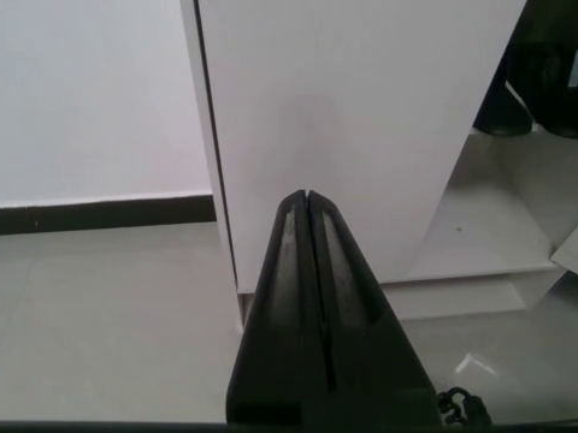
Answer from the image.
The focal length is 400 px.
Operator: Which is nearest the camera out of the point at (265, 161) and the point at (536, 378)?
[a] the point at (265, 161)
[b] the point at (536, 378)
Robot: [a]
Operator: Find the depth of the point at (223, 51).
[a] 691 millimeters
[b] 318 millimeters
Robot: [b]
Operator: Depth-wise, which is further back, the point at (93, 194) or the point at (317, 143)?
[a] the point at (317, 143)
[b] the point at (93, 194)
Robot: [b]
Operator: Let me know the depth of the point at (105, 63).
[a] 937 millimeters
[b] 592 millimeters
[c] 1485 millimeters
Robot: [b]
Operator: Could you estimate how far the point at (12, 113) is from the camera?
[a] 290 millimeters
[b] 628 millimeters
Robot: [b]
